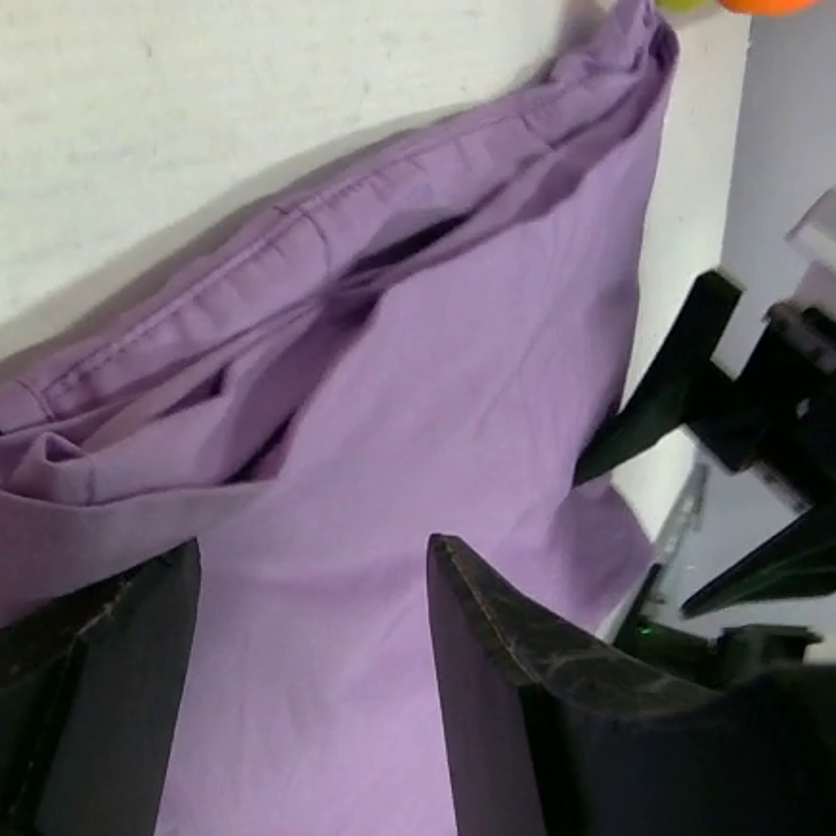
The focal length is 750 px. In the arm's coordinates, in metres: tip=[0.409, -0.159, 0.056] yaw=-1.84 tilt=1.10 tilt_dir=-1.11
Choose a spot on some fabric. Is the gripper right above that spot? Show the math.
Fabric: pixel (391, 368)
Going straight down, the gripper lands at: (218, 528)
Offset right in the image ≈ 0.063 m
Offset up in the image ≈ 0.029 m
Image right, in the arm's axes = (cos(yaw), sin(yaw)) = (cos(-1.84), sin(-1.84)) = (-0.266, -0.964)
Image up, in the arm's axes = (-sin(yaw), cos(yaw)) = (0.964, -0.266)
Move = offset right × image right + offset up × image up = 0.063 × (-0.266, -0.964) + 0.029 × (0.964, -0.266) = (0.011, -0.068) m
New position = tip + move = (0.409, -0.159) + (0.011, -0.068) = (0.420, -0.227) m
Distance to move = √(0.011² + (-0.068)²) = 0.069 m
Lined up (within 0.02 m)? 0.069 ≥ 0.02, so no
